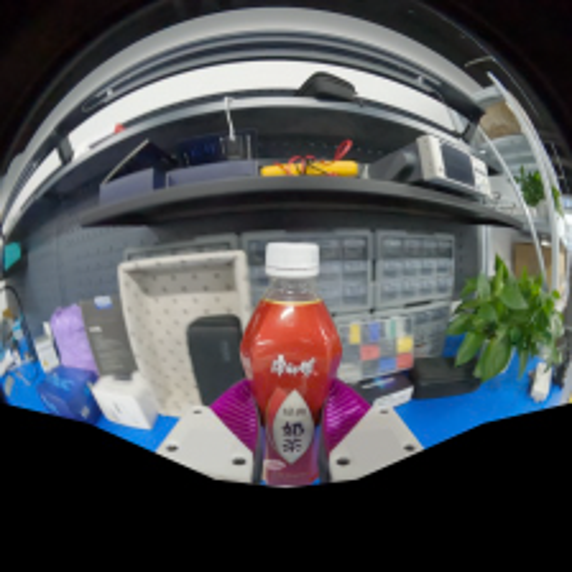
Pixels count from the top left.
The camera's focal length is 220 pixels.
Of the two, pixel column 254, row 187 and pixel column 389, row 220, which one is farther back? pixel column 389, row 220
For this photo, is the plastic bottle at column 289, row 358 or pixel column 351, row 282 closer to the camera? the plastic bottle at column 289, row 358
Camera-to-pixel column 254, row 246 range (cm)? approximately 43.9 centimeters
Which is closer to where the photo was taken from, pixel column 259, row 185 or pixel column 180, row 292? pixel column 259, row 185
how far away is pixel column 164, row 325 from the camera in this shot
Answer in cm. approximately 43.3 centimeters
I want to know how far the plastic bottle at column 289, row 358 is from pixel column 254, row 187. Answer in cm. approximately 26.0 centimeters
